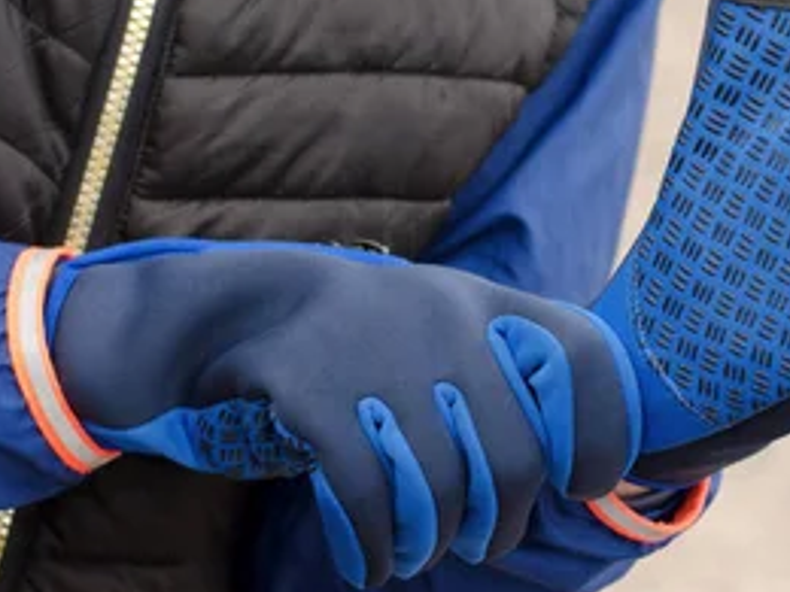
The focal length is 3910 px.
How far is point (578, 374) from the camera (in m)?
1.26
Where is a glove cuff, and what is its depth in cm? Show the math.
Location: (41, 362)
Opposite edges: (22, 253), (71, 469)
Apparent size = sqrt((71 - 22)**2 + (469 - 253)**2) = 221 px
Actual size ~ 7.3 cm
Distance = focal length * actual size / apparent size = 3910 * 7.3 / 221 = 129.2 cm
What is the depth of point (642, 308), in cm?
132.6
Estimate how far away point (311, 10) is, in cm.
138.1
